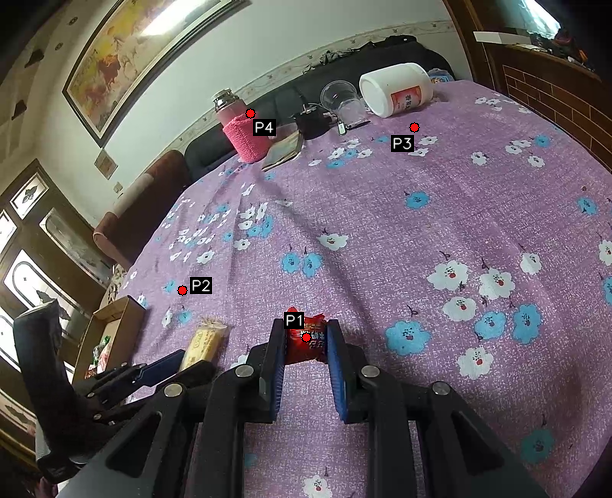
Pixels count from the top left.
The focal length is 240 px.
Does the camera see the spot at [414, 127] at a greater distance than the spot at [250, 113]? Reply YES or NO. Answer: NO
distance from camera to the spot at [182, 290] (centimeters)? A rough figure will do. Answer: around 27 centimetres
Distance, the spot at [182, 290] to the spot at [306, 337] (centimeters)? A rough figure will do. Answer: around 23 centimetres
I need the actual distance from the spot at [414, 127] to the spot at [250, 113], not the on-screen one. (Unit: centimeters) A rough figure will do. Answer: around 34 centimetres
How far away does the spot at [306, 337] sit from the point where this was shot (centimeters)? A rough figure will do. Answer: around 11 centimetres
